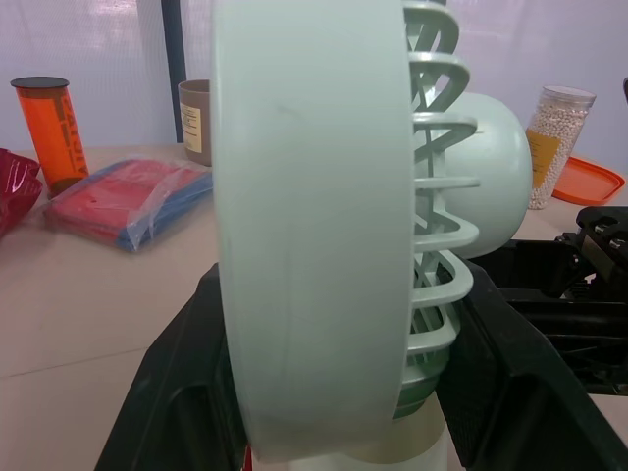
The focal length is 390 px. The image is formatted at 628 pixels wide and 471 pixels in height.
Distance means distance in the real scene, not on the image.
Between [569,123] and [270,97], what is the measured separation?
486 mm

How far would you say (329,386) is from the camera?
0.058 meters

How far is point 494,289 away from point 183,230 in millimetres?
359

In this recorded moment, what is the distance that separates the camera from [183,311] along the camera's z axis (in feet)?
0.234

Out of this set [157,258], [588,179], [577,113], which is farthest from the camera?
[588,179]

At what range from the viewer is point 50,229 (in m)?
0.366

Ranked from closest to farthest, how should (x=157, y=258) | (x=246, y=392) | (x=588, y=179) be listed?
(x=246, y=392)
(x=157, y=258)
(x=588, y=179)

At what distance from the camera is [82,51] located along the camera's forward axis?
1.961 feet

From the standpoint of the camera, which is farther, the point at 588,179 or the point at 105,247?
the point at 588,179

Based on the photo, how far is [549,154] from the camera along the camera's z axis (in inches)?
17.73

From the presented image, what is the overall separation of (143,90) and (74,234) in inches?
15.15

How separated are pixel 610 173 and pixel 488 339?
69.7cm

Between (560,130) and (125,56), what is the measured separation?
0.643 metres

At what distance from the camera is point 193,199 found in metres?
0.404

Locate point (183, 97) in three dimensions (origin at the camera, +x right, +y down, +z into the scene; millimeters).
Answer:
(-158, -163, 460)

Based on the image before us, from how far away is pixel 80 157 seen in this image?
41.4 cm

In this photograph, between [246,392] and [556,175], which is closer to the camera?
[246,392]

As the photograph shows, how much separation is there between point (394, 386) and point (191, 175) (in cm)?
40.6

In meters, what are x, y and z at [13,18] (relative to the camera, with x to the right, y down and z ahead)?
(-0.438, -0.311, 0.551)

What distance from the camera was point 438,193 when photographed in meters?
0.080

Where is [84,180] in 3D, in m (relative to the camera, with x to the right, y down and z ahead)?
(-0.238, -0.055, 0.392)

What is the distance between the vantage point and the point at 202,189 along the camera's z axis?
0.417 metres

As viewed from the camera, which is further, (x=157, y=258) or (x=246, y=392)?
(x=157, y=258)
